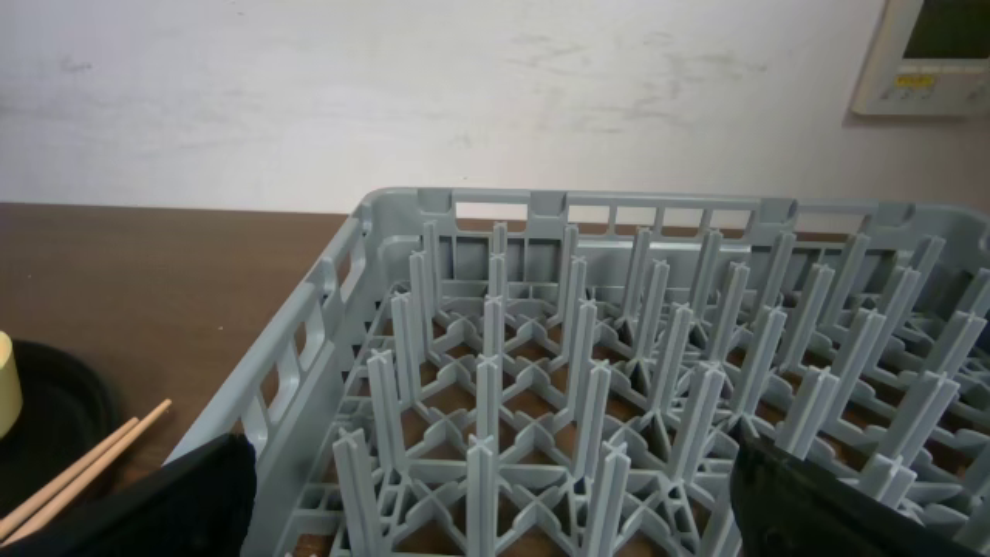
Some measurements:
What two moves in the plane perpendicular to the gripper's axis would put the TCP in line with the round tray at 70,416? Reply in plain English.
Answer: To line the gripper up with the round tray at 70,416 in its own frame, it should move 0.273 m to the left and 0.145 m down.
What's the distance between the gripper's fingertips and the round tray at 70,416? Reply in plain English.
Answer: The distance separating the round tray at 70,416 from the fingertips is 0.358 m.
